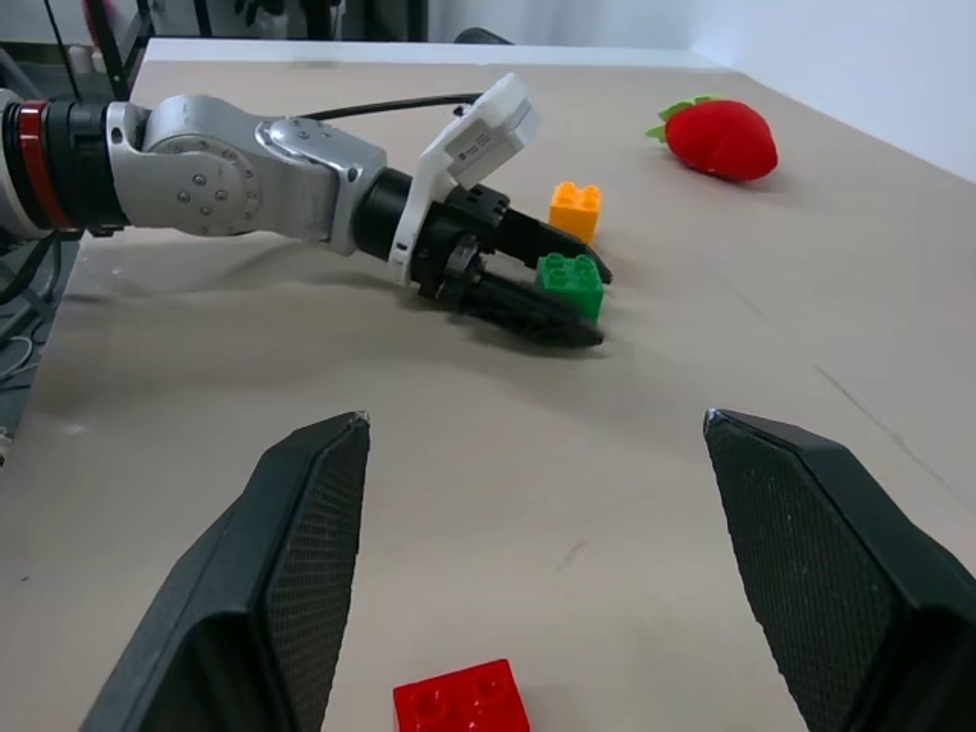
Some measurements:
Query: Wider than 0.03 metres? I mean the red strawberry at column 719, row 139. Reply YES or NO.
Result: YES
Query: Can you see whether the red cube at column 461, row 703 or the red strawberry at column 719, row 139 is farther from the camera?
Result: the red strawberry
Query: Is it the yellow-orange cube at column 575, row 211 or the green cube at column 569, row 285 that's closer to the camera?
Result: the green cube
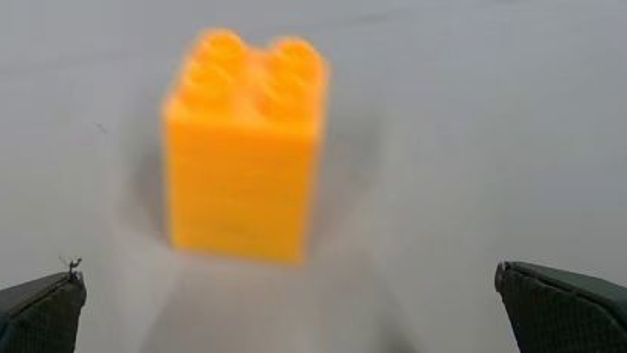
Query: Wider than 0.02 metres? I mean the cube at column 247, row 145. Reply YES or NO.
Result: YES
